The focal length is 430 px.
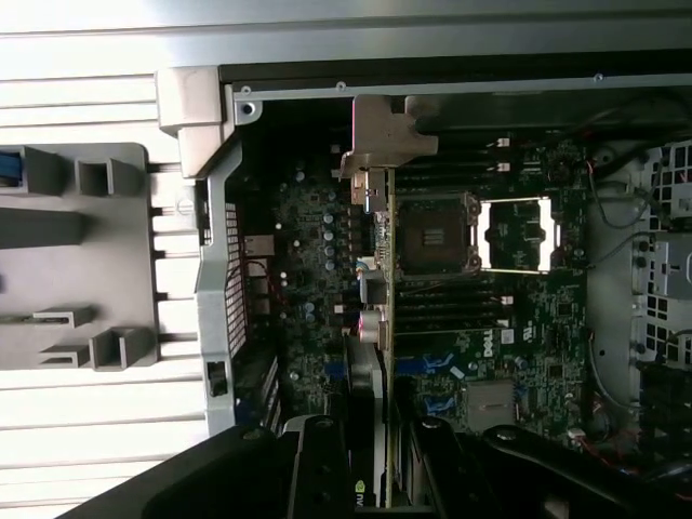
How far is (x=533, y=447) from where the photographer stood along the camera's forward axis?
0.095 meters

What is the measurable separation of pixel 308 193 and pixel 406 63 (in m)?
0.171

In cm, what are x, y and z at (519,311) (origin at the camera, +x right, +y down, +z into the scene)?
(16.0, 4.3, 38.9)

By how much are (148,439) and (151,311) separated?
12.7 centimetres

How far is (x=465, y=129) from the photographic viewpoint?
14.40 inches

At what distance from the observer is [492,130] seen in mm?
366

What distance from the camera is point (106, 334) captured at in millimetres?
375

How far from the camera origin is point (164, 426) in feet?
1.343

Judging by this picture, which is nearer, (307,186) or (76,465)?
(307,186)

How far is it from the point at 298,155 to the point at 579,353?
1.033 ft

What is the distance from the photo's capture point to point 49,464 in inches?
16.25

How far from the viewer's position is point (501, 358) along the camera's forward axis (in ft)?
1.289

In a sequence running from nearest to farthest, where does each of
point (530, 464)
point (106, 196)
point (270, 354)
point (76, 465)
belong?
1. point (530, 464)
2. point (270, 354)
3. point (106, 196)
4. point (76, 465)

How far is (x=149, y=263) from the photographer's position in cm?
39.1

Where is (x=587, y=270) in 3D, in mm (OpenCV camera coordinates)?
(231, 6, 401)

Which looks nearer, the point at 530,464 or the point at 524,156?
the point at 530,464

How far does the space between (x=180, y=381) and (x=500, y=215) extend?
336 mm

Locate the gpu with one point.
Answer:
(375, 261)
